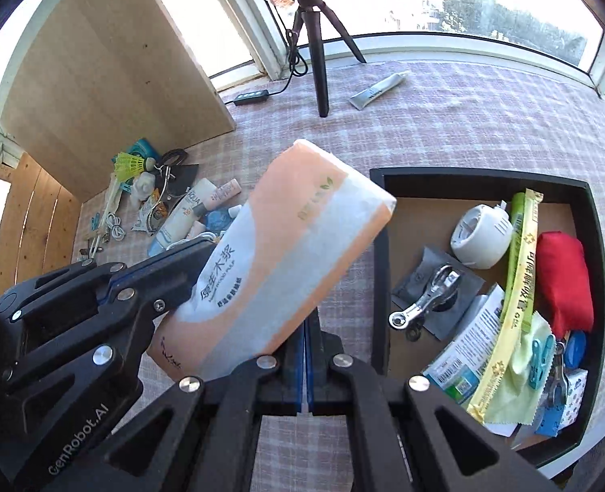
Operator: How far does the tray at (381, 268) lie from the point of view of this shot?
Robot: about 0.208 meters
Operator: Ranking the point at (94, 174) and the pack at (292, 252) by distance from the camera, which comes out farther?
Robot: the point at (94, 174)
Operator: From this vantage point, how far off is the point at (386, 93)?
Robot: about 0.309 meters
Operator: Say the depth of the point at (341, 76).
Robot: about 0.342 meters
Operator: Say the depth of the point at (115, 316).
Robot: about 0.064 meters
